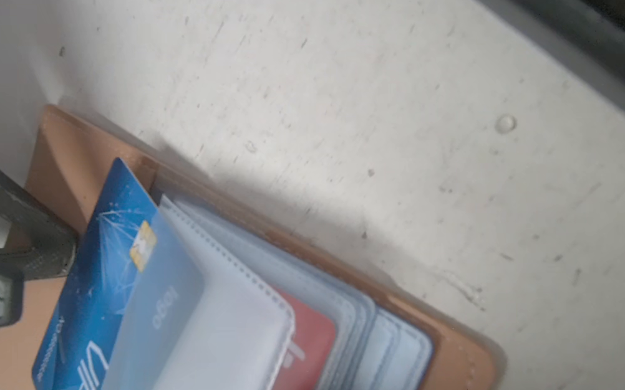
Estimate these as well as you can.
the red card seen at (311,341) observed depth - 3.6 inches
the blue VIP card seen at (92,317) camera distance - 4.3 inches
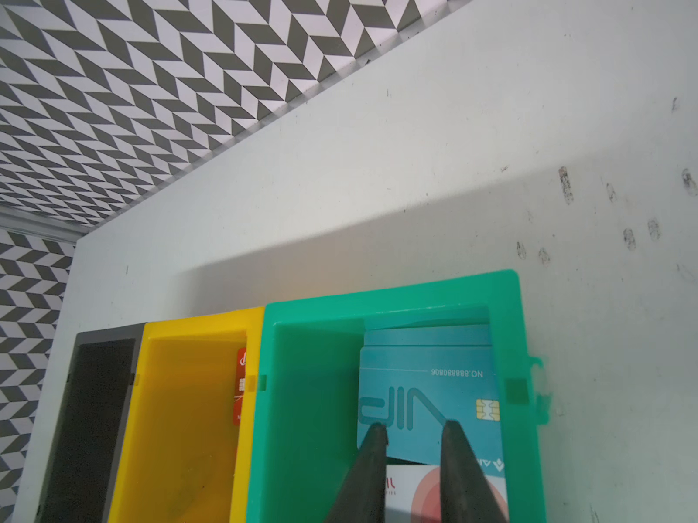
the green bin seen at (310,406) observed depth - 5.9 inches
the spot at (165,129) camera distance - 16.1 inches
